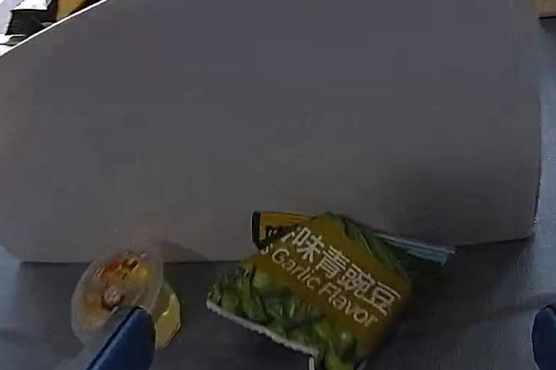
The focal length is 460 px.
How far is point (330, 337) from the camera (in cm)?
12.0
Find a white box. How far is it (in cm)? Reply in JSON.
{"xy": [349, 65], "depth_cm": 10.4}
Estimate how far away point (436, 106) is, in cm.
11.2
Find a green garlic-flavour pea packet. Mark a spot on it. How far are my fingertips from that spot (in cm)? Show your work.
Where the fingertips would meet: at (343, 303), depth ≈ 12.9 cm
Green garlic-flavour pea packet: at (324, 288), depth ≈ 13.2 cm
Ahead = object depth - fingertip depth = 13.2 - 12.9 = 0.3 cm
Right of the fingertips ≈ -0.5 cm
Down from the fingertips ≈ -0.4 cm
Straight-line distance = √(ahead² + right² + down²) = √(0.3² + (-0.5)² + (-0.4)²) = 0.7 cm
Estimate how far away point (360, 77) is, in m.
0.107
